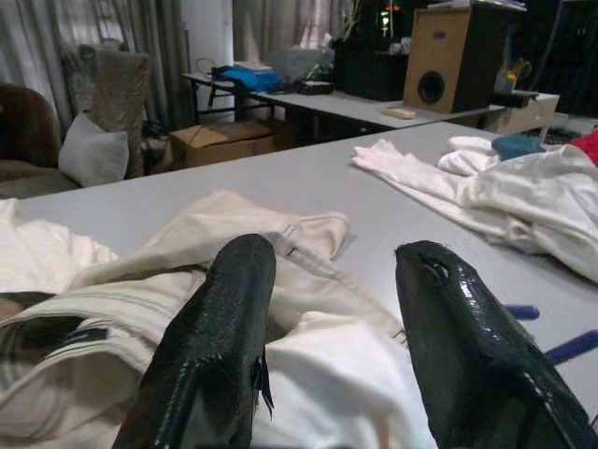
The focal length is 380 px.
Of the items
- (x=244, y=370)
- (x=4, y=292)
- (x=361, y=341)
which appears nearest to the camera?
(x=244, y=370)

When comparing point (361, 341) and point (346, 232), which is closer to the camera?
point (361, 341)

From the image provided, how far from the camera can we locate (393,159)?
0.781 meters

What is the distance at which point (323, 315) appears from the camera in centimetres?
22.5

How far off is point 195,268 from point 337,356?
153mm

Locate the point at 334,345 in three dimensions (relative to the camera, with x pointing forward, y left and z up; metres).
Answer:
(0.174, -0.014, -0.056)

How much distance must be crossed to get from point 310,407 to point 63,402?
0.125m

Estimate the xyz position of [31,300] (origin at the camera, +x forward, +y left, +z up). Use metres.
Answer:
(0.266, 0.193, -0.054)

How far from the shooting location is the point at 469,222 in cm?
55.0

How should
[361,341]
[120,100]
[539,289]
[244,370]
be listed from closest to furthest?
1. [244,370]
2. [361,341]
3. [539,289]
4. [120,100]

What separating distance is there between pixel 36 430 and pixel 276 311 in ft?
0.447

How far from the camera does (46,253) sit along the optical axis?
36.5 centimetres

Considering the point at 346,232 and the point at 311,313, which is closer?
the point at 311,313

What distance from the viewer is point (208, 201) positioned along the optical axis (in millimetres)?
481

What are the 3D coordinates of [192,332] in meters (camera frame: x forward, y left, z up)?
(0.063, 0.018, -0.018)

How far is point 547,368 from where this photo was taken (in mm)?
60

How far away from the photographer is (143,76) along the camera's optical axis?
1213 mm

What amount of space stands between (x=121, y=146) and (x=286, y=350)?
3.984ft

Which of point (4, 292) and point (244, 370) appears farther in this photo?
point (4, 292)

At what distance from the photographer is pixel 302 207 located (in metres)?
0.589

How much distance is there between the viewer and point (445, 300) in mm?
71

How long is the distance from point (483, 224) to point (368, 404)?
45.1cm

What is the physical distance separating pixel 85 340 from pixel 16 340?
8.4 cm
